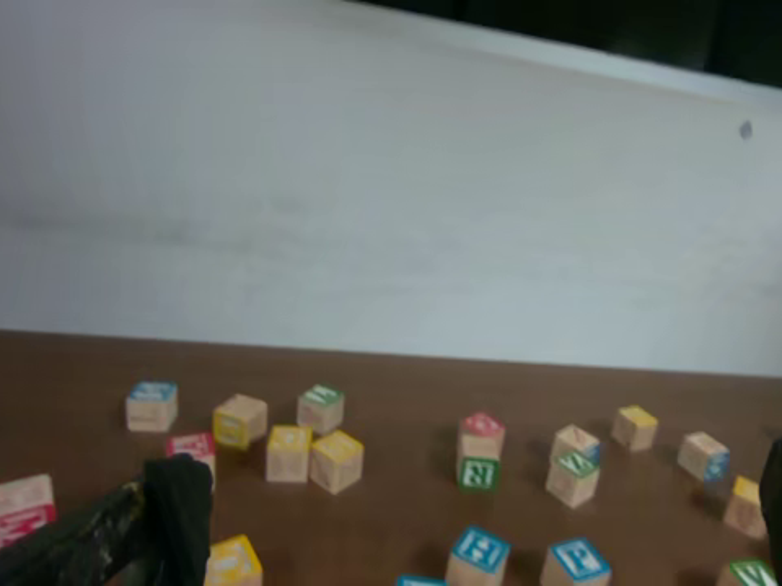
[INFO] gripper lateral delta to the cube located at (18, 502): 273 millimeters left
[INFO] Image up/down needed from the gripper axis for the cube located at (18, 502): down
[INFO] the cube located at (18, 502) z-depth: 318 millimeters
